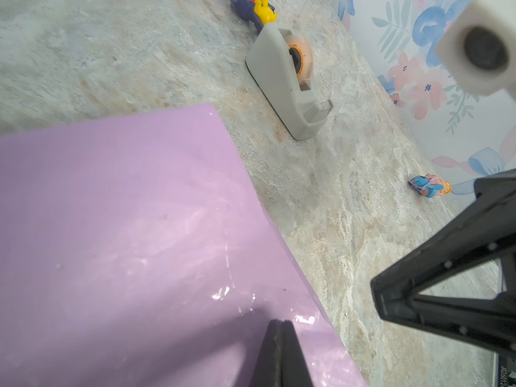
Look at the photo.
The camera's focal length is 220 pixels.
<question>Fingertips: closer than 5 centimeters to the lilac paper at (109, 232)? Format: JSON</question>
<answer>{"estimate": false}</answer>
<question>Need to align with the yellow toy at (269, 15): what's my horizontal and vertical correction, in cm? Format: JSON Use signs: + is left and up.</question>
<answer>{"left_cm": 1.4, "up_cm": 16.4}</answer>
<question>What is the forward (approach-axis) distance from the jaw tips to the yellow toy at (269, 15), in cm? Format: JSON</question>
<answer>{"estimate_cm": 30.8}</answer>
